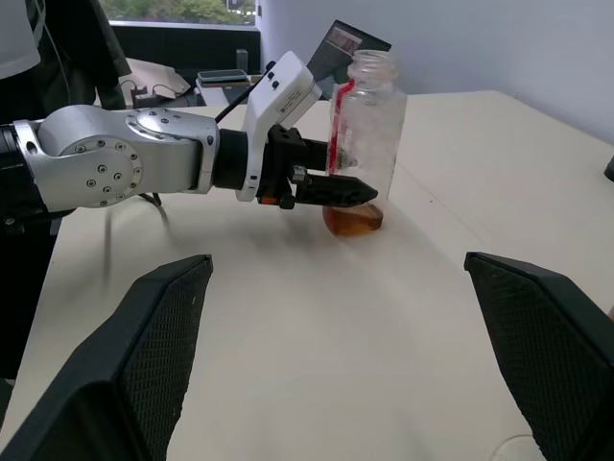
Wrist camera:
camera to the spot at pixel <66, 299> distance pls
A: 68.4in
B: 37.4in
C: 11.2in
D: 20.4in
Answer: C
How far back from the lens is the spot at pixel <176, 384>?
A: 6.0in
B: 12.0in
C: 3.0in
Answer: C
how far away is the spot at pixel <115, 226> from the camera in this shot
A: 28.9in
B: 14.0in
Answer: B
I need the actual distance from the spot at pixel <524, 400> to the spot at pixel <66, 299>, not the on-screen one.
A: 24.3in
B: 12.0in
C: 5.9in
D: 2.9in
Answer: B
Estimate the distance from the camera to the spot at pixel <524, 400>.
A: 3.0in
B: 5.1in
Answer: A
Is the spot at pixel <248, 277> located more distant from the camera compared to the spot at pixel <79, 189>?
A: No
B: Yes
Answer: B
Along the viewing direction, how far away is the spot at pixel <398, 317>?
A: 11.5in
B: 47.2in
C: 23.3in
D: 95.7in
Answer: A
